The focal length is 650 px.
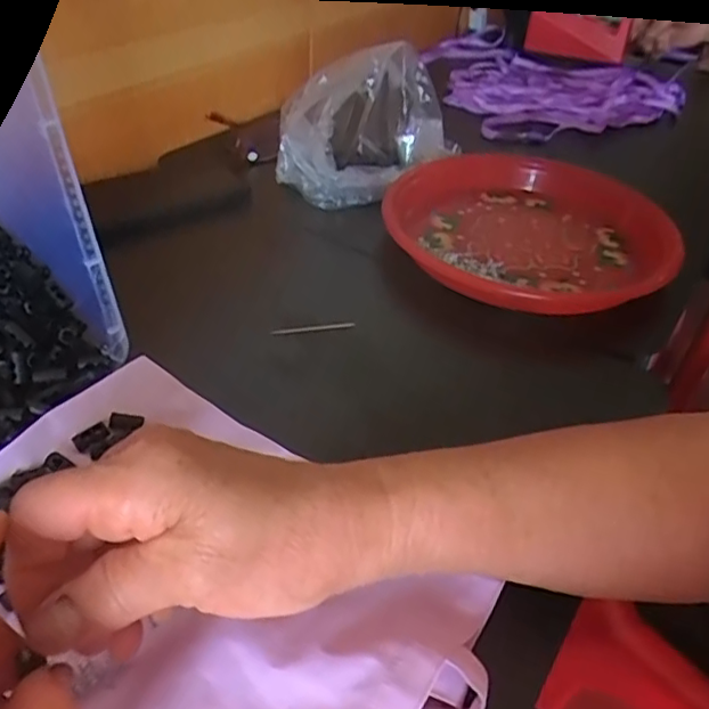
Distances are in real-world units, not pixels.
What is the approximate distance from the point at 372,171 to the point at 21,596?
17.94 inches

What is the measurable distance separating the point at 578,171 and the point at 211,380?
0.392m

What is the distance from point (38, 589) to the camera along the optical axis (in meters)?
0.219

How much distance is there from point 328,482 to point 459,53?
86.2cm

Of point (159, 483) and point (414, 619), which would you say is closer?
point (159, 483)

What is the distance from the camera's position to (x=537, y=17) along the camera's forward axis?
85.7 cm

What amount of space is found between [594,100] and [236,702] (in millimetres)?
743

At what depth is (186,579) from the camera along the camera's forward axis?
200 mm

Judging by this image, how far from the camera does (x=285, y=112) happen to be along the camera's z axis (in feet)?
1.801

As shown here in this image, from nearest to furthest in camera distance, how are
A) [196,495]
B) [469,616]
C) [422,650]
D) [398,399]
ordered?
[196,495] < [422,650] < [469,616] < [398,399]

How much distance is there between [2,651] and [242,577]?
0.085m

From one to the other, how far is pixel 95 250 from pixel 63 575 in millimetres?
201

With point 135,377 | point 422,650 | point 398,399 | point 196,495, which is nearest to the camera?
point 196,495

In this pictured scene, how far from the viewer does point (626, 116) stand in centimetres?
77.8

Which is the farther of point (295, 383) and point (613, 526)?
point (295, 383)

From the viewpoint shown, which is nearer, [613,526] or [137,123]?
[613,526]

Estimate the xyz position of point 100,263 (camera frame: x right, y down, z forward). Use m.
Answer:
(-0.144, -0.051, 0.370)

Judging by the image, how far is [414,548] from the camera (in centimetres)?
23.5

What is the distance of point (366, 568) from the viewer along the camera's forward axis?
0.744 ft

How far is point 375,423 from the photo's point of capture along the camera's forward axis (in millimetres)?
410

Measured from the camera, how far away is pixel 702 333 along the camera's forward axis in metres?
1.163

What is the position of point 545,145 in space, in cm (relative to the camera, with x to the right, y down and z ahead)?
(21.8, -23.8, 74.2)

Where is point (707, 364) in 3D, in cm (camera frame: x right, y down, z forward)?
(70.7, 1.9, 130.5)
